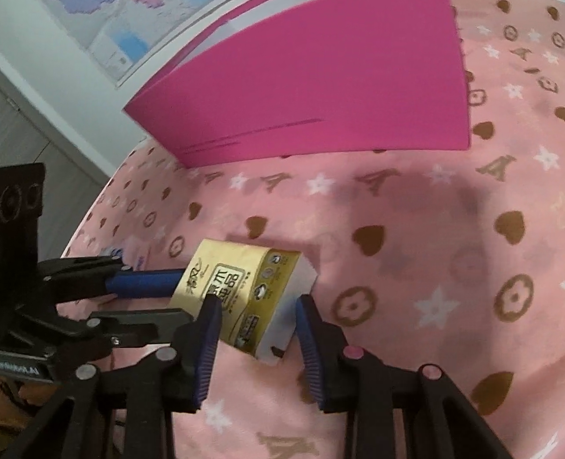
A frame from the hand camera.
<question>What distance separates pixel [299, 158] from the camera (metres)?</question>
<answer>0.205</answer>
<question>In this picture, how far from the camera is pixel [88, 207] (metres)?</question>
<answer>1.173</answer>
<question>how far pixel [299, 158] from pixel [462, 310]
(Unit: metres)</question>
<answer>0.157</answer>
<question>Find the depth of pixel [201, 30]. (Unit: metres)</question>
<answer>0.389</answer>
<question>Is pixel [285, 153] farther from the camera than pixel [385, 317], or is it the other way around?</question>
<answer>pixel [285, 153]</answer>
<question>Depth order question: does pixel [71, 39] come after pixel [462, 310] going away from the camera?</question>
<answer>yes</answer>
